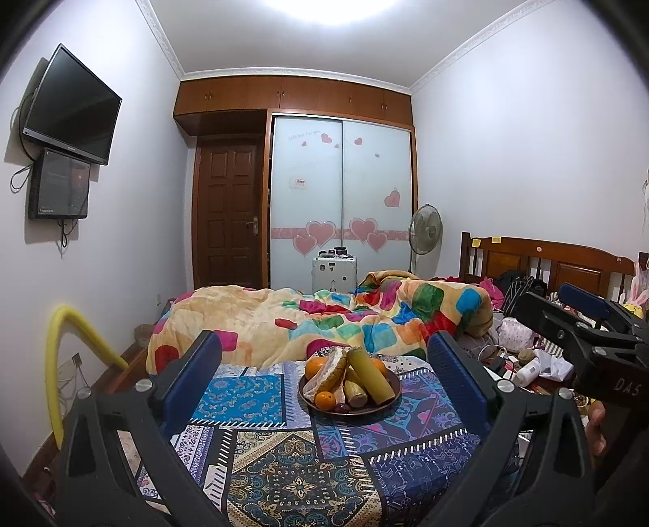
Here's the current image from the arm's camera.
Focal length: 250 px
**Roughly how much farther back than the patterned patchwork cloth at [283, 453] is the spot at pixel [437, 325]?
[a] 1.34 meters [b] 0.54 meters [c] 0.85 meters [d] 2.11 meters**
b

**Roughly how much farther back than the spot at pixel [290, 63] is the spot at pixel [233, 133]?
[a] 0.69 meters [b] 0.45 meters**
a

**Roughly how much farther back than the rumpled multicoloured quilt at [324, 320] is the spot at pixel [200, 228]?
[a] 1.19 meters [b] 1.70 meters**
b

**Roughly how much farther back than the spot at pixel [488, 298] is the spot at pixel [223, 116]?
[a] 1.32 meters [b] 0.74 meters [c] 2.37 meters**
a

